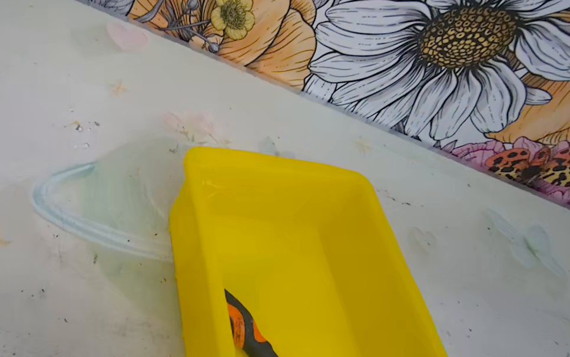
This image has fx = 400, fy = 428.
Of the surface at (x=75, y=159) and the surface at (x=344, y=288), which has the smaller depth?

the surface at (x=75, y=159)

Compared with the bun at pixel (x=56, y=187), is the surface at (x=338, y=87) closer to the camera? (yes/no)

no bun in view

